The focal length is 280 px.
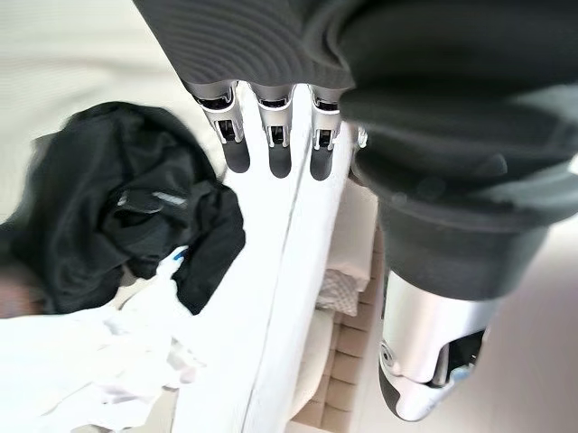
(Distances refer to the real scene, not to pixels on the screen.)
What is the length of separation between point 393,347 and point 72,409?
0.40 meters

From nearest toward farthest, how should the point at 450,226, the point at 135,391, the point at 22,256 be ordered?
the point at 450,226 < the point at 22,256 < the point at 135,391

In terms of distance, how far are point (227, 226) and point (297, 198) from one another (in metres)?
0.40

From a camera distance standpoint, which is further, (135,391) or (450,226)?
(135,391)

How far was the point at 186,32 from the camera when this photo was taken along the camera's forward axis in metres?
0.07

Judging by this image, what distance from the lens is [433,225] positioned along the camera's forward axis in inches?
2.50

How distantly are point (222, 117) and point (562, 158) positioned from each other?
0.378 ft

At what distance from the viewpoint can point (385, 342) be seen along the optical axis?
0.11 m

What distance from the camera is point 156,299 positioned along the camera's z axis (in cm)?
40.9

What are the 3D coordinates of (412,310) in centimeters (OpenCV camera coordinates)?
(3.7, 2.4, 8.6)

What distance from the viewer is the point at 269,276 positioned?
812mm

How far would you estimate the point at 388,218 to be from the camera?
0.07 meters

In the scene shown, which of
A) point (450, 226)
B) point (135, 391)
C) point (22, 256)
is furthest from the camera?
point (135, 391)

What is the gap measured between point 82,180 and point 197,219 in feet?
0.62

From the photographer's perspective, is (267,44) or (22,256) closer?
(267,44)

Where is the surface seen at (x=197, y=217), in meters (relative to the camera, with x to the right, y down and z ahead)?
(-0.150, -0.022, 0.433)

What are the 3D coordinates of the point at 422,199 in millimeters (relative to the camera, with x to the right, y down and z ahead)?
(27, -7, 58)

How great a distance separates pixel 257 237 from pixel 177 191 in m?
0.35

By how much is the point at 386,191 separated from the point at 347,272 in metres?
1.53

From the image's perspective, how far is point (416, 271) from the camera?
76 millimetres

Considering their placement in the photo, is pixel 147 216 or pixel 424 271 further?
pixel 147 216

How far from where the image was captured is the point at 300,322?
112.3cm

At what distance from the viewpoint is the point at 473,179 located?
5.5cm
